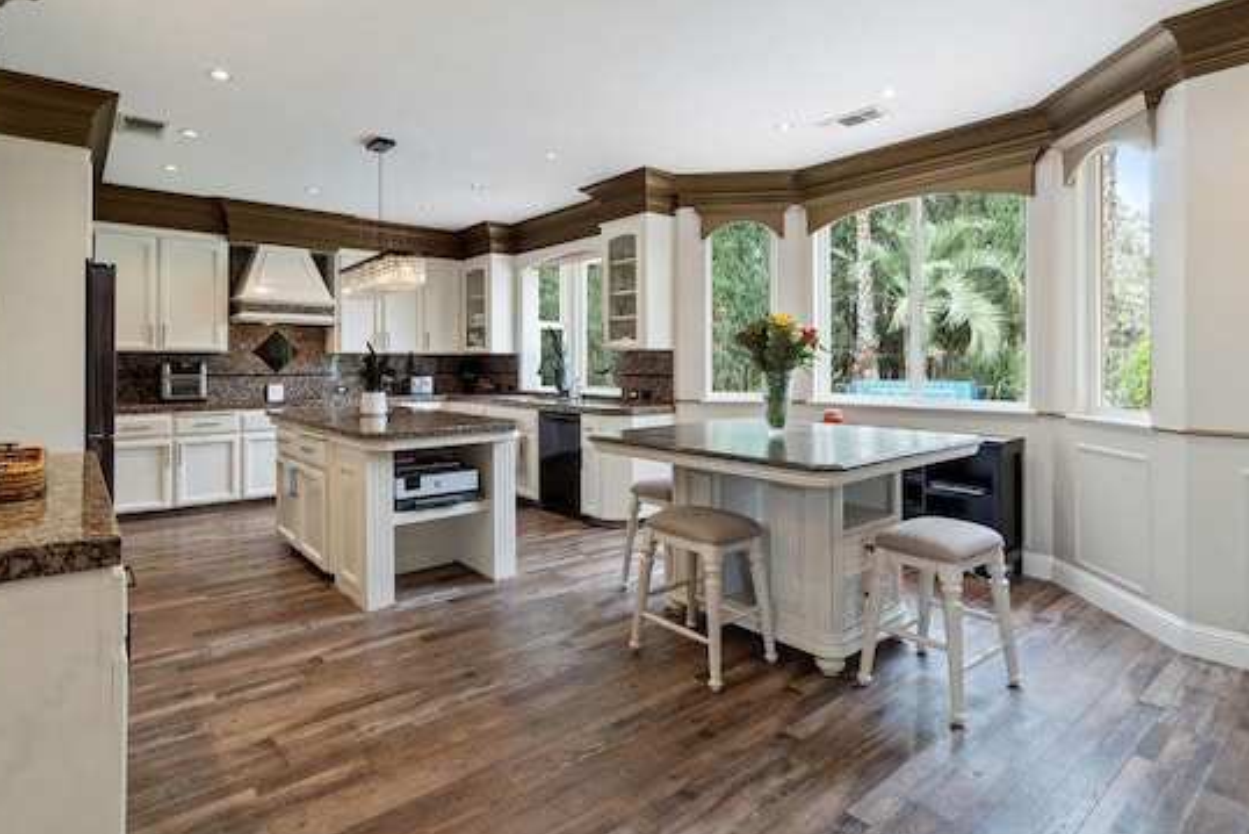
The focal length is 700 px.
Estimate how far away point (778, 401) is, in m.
3.422
